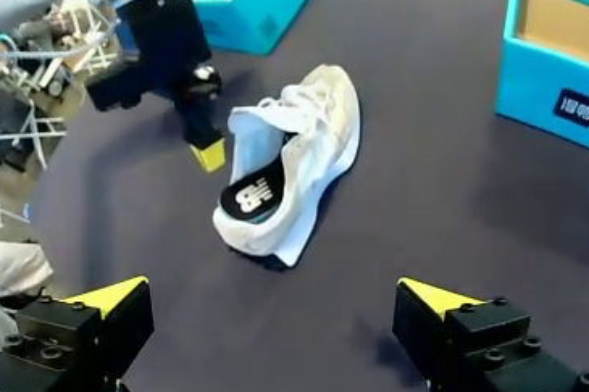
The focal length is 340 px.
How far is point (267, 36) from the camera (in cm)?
59.4
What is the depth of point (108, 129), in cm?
77.2
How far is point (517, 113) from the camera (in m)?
0.353
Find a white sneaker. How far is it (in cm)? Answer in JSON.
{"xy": [296, 142], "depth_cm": 37.4}
